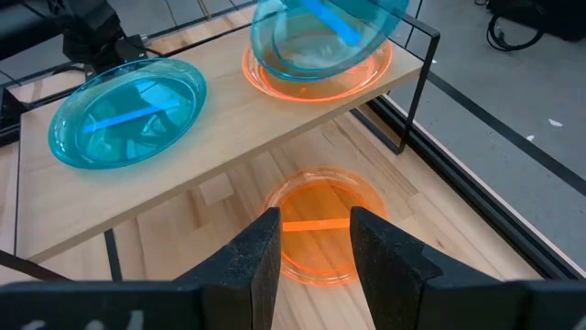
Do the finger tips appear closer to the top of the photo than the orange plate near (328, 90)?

no

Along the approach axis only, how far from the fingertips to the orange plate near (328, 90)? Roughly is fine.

21 centimetres

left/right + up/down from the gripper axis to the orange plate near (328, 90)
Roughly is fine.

right: 3 centimetres / up: 2 centimetres

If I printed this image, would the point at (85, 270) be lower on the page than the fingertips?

yes

